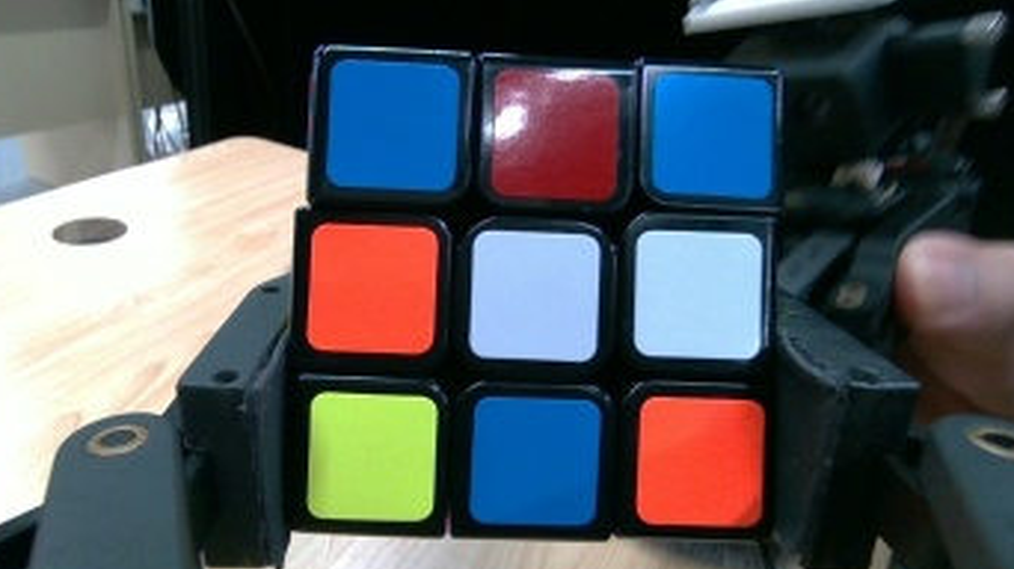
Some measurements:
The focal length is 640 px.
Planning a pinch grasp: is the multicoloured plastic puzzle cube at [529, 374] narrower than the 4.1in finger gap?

yep

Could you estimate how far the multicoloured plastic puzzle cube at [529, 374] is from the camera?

Somewhere near 8.3cm.

